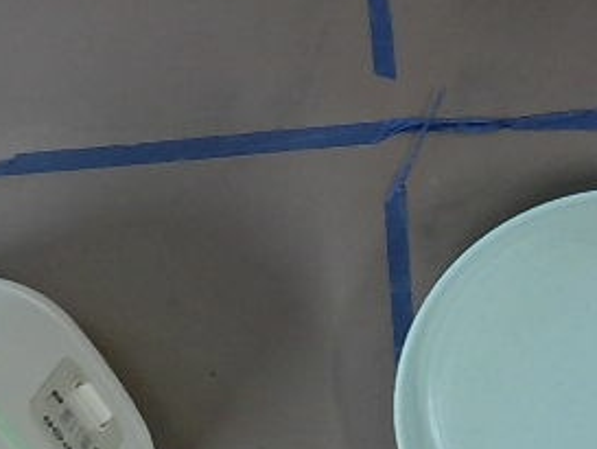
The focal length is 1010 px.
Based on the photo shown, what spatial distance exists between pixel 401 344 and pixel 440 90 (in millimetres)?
121

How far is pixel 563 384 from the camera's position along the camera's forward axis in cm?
47.5

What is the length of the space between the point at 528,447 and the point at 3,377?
0.251 meters

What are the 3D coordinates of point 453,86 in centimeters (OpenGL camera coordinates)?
(7.0, 6.2, -45.8)

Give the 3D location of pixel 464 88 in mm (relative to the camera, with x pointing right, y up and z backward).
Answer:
(75, 61, -458)

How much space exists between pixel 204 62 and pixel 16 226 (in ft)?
0.391

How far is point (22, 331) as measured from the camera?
409 mm

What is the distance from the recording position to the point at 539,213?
451mm

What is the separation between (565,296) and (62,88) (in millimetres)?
250

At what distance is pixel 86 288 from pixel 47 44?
115 millimetres

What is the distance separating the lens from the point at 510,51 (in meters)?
0.455

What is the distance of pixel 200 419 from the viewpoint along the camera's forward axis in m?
0.492

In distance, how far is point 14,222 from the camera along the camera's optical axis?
476 mm

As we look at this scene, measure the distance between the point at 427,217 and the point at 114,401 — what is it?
165 millimetres

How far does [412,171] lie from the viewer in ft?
1.530

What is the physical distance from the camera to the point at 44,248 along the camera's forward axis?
478 mm

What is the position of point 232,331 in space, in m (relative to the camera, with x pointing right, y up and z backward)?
(-0.032, -0.051, -0.484)

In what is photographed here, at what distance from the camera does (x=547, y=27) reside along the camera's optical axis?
0.452m
